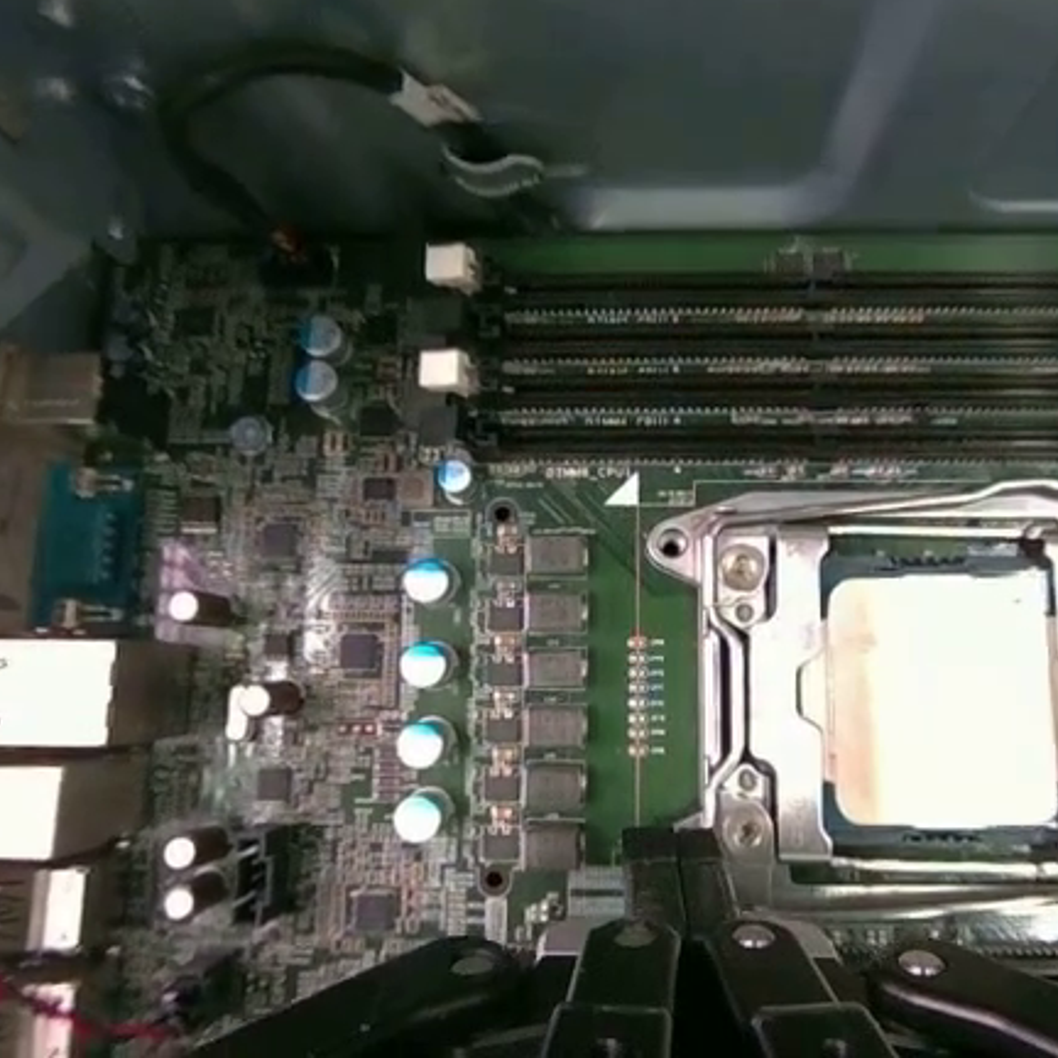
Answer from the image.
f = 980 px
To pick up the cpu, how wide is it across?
Probably around 3.9 centimeters.
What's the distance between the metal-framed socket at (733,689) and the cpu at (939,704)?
Roughly 3.6 centimeters.
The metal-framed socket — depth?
About 17.3 centimeters.
